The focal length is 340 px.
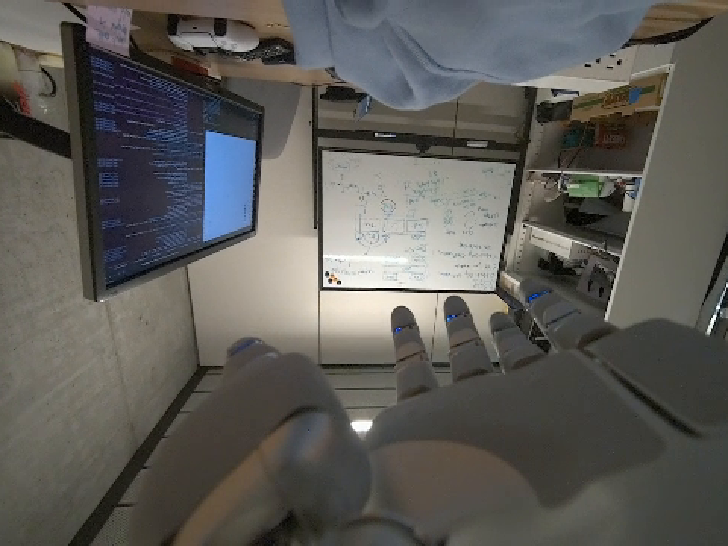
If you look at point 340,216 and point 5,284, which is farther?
point 340,216

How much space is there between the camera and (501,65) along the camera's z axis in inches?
10.32

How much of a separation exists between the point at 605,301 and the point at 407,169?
4.058 feet

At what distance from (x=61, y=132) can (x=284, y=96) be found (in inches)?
37.22

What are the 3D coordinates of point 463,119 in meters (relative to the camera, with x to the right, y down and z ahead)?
(0.601, -0.842, 2.015)

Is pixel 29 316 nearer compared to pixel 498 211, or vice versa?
pixel 29 316

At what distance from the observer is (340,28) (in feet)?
0.713

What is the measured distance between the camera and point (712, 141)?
4.008 ft

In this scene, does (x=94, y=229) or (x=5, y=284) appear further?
(x=5, y=284)

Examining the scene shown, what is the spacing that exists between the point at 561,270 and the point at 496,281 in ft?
1.316

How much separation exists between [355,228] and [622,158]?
1.561 meters

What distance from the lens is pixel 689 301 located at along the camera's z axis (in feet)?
4.646

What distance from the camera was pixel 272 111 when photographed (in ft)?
5.107

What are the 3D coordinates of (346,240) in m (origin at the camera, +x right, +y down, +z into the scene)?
(-0.099, -0.181, 2.096)

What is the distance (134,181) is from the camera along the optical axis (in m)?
0.626

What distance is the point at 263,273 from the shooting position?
2393 mm

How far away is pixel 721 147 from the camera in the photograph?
1.227 meters

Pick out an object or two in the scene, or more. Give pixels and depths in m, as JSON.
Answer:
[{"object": "whiteboard", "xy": [416, 220], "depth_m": 2.057}, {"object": "monitor", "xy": [172, 173], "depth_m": 0.717}]
